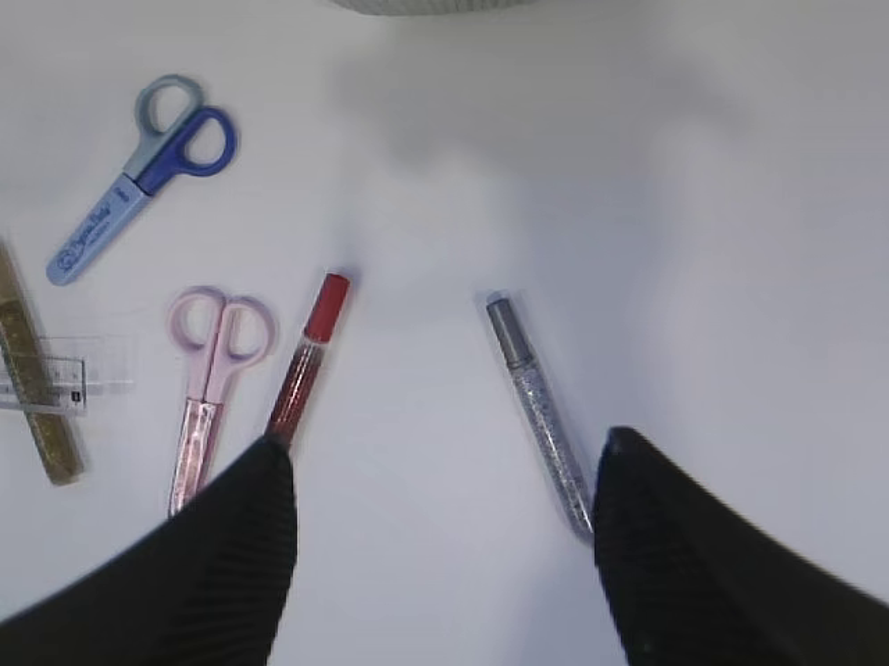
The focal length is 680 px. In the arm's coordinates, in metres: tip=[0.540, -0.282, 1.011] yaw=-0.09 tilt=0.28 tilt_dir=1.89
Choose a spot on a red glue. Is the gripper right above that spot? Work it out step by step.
Red glue: at (307, 361)
Spot straight below the gripper: (482, 284)
Gap right in the image ≈ -0.084 m
Gap up in the image ≈ -0.037 m
Image right, in the arm's axes = (cos(yaw), sin(yaw)) = (cos(-0.09), sin(-0.09)) = (0.996, -0.090)
Image up, in the arm's axes = (-sin(yaw), cos(yaw)) = (0.090, 0.996)
Move = gap right · image right + gap up · image up = -0.084 · (0.996, -0.090) + (-0.037) · (0.090, 0.996) = (-0.087, -0.029) m
Target = tip + move = (0.540, -0.282) + (-0.087, -0.029) = (0.453, -0.311) m
Distance to move = √((-0.087)² + (-0.029)²) = 0.092 m
Lined up (within 0.02 m)? 0.092 ≥ 0.02, so no
